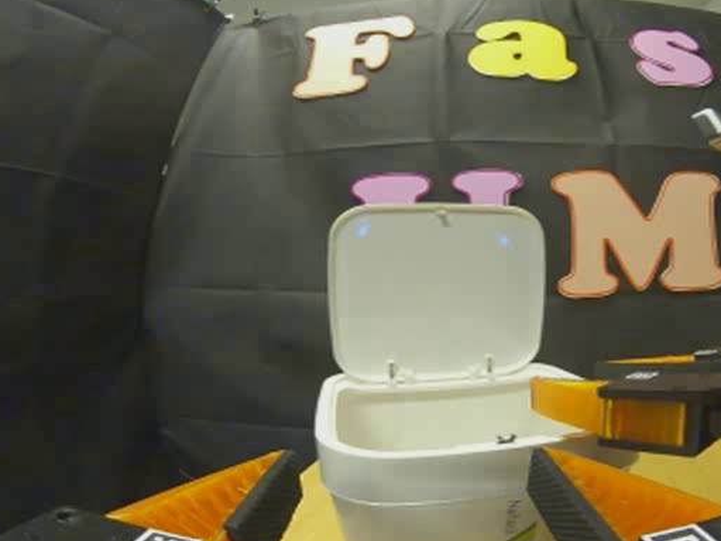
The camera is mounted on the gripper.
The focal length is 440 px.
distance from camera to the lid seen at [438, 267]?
39.0 cm
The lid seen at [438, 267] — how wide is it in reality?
19.7 cm
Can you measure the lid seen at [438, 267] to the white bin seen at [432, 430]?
17.0 cm
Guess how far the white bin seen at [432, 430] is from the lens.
38.9 cm
